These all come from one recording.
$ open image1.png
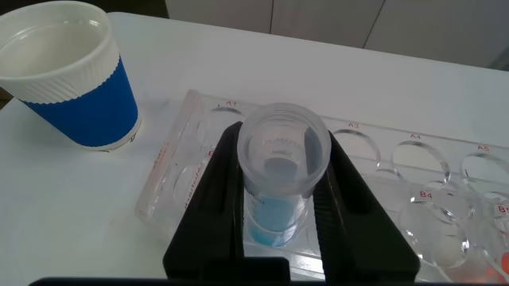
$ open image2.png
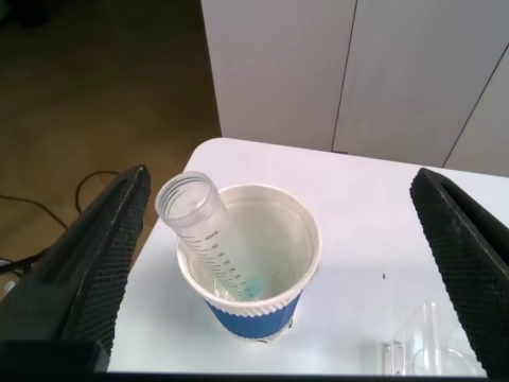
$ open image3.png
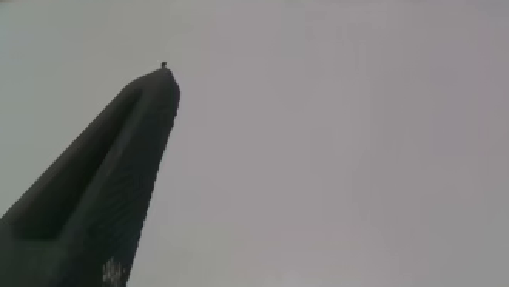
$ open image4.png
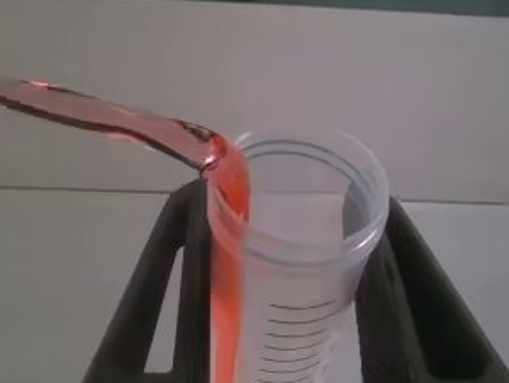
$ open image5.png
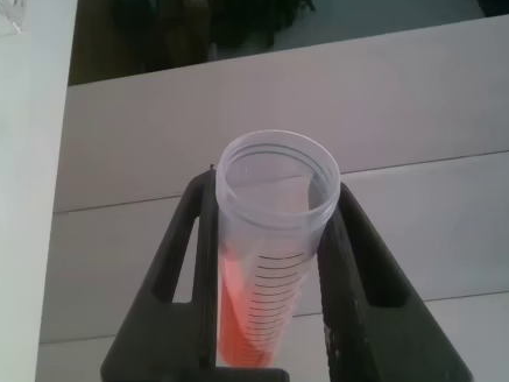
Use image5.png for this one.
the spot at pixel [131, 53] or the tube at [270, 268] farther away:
The spot at pixel [131, 53].
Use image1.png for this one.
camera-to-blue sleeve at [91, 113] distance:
17 centimeters.
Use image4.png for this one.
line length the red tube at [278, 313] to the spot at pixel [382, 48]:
113 centimeters.
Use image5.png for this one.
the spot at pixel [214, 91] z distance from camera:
117 centimeters.
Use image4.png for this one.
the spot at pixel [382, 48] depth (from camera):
116 centimeters.
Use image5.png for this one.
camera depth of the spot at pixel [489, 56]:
110 centimeters.
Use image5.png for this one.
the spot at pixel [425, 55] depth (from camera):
111 centimeters.
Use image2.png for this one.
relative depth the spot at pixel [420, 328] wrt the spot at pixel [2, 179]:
-118 centimeters.
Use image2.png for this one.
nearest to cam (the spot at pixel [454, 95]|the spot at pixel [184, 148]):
The spot at pixel [454, 95].
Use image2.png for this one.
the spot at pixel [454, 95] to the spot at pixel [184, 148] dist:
101 centimeters.
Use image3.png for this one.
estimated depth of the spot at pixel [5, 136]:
36 centimeters.
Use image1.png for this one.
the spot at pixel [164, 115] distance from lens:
23 centimeters.
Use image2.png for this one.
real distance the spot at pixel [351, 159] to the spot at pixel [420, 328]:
16 centimeters.
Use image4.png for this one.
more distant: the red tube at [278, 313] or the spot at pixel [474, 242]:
The spot at pixel [474, 242].
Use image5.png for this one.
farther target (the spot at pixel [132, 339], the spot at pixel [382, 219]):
The spot at pixel [382, 219].
